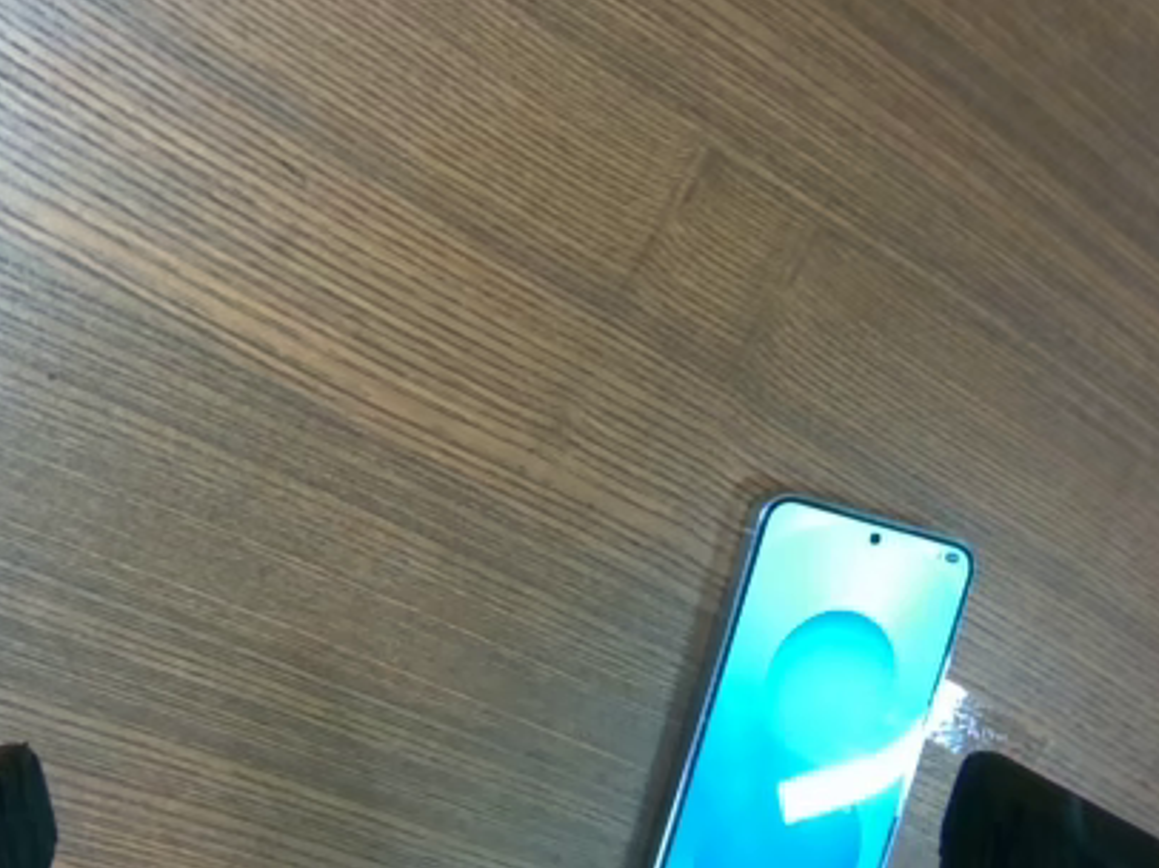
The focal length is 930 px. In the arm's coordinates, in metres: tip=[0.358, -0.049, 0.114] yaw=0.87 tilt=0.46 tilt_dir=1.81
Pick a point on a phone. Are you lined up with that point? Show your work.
Phone: at (806, 743)
Going straight down, the gripper lands at: (355, 563)
Gap right in the image ≈ 0.120 m
Gap up in the image ≈ -0.053 m
Image right, in the arm's axes = (cos(yaw), sin(yaw)) = (cos(0.87), sin(0.87)) = (0.645, 0.764)
Image up, in the arm's axes = (-sin(yaw), cos(yaw)) = (-0.764, 0.645)
Move = gap right × image right + gap up × image up = 0.120 × (0.645, 0.764) + (-0.053) × (-0.764, 0.645) = (0.118, 0.057) m
Goal = tip + move = (0.358, -0.049) + (0.118, 0.057) = (0.476, 0.008) m
Length of the move = √(0.118² + 0.057²) = 0.131 m
Lined up (within 0.02 m)? 0.131 ≥ 0.02, so no
